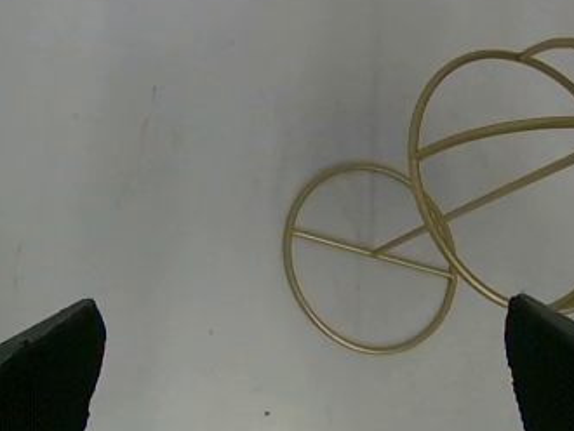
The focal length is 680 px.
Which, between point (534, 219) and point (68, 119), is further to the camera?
point (534, 219)

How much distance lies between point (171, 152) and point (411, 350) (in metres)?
0.223

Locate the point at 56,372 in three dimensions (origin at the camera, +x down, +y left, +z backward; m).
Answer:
(0.029, 0.042, -0.125)

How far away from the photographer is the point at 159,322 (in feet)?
1.417

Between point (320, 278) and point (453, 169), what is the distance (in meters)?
0.156

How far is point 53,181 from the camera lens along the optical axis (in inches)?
16.99

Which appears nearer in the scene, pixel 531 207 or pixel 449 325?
pixel 449 325

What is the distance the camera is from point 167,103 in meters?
0.475

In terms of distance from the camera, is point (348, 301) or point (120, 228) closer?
point (120, 228)

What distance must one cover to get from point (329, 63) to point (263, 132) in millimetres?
87

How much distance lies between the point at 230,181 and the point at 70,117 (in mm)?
113

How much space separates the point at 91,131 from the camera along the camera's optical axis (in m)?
0.450

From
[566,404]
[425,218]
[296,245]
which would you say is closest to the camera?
[566,404]

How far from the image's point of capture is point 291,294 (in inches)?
18.51

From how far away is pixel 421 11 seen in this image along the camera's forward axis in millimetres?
588

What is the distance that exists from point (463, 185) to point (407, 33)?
137 millimetres

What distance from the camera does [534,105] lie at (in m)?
0.608

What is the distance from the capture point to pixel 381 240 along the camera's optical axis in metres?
0.509

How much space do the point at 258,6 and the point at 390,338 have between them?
270mm

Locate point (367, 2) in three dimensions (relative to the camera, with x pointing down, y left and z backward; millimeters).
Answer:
(-178, -67, -567)

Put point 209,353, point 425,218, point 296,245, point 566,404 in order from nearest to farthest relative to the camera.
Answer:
point 566,404 → point 209,353 → point 296,245 → point 425,218

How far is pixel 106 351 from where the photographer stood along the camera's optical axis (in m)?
0.415

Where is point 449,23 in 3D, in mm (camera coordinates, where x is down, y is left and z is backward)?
(-170, -143, -596)
